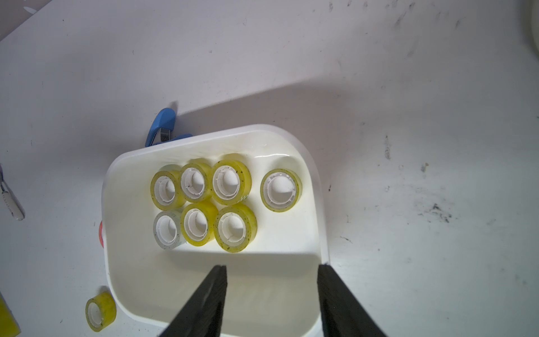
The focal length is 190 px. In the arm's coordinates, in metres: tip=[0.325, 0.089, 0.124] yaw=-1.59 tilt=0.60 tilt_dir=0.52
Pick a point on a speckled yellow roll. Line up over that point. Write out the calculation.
Speckled yellow roll: at (234, 226)
Spot straight below the gripper: (305, 222)
Gap right in the image ~ -0.087 m
Gap up in the image ~ -0.013 m
Image right, in the arm's axes = (cos(yaw), sin(yaw)) = (cos(-1.59), sin(-1.59)) = (-0.019, -1.000)
Image up, in the arm's axes = (-sin(yaw), cos(yaw)) = (1.000, -0.019)
Move = gap right * image right + gap up * image up = -0.087 * (-0.019, -1.000) + (-0.013) * (1.000, -0.019) = (-0.011, 0.087) m
Target = tip + move = (0.325, 0.089) + (-0.011, 0.087) = (0.314, 0.176) m
Length of the move = sqrt((-0.011)**2 + 0.087**2) = 0.088 m
Lined up to begin with (within 0.02 m)? 0.088 >= 0.02, so no
